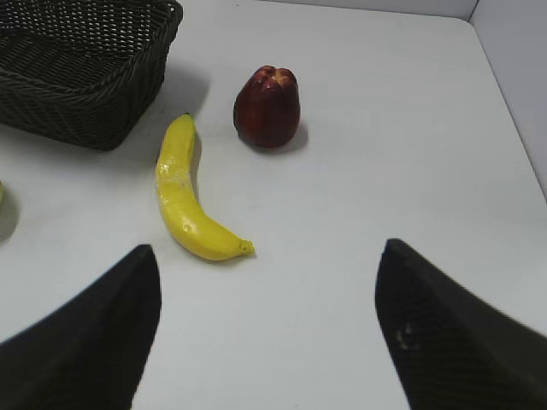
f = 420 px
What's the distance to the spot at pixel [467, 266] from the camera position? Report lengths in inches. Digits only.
15.4

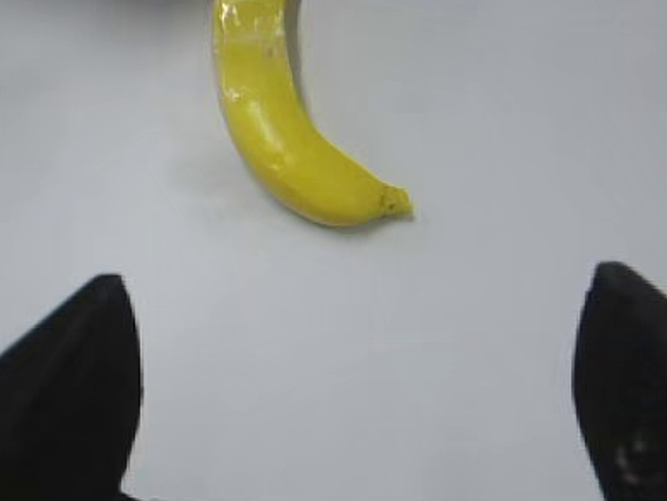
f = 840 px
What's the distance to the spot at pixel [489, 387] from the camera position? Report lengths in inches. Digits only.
14.2

